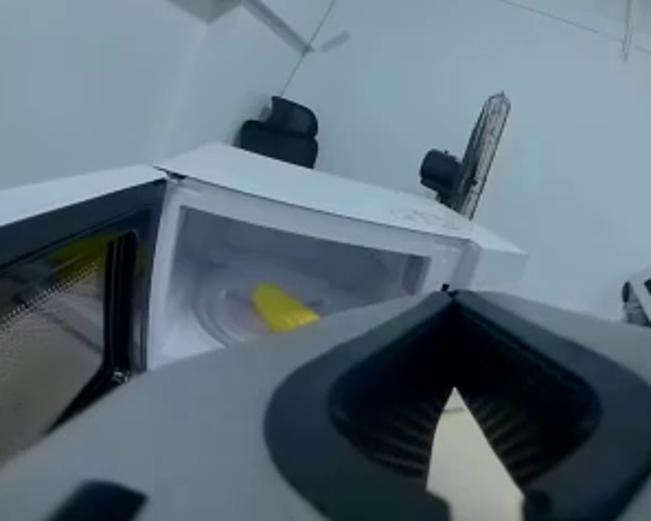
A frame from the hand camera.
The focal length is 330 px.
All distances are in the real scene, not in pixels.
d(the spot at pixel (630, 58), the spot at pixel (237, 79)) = 213 cm
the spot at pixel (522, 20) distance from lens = 124 cm
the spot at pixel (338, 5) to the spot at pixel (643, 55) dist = 189 cm
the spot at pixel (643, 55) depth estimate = 104 cm
